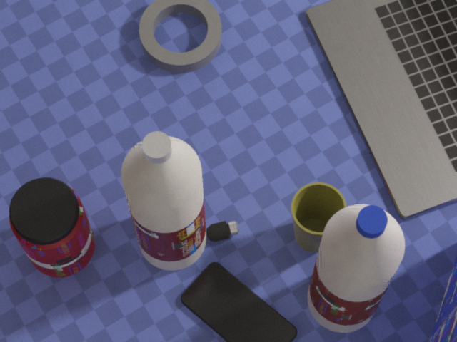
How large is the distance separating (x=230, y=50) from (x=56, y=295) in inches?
16.25

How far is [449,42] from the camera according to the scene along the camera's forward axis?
57.68 inches

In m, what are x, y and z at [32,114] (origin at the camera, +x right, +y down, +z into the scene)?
(-0.265, -0.077, 1.440)

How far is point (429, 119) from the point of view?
4.668 ft

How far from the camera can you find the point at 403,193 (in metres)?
1.384

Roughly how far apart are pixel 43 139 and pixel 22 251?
15.9 cm

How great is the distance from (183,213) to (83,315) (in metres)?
0.252

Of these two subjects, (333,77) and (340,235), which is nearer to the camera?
(340,235)

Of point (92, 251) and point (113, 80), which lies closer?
point (92, 251)

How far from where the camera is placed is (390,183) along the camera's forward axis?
4.558 ft

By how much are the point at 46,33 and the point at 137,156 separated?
43.2 cm

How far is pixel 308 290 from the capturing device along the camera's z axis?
132.8cm

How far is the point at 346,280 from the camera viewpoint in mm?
1119

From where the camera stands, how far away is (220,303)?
133.5 centimetres

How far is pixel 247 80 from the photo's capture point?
1458 millimetres

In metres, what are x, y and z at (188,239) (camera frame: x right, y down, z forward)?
(-0.048, 0.081, 1.261)

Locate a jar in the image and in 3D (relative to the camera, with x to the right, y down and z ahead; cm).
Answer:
(52, 226), at (-20.3, 6.5, 122.8)

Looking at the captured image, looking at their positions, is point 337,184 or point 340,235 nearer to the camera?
point 340,235
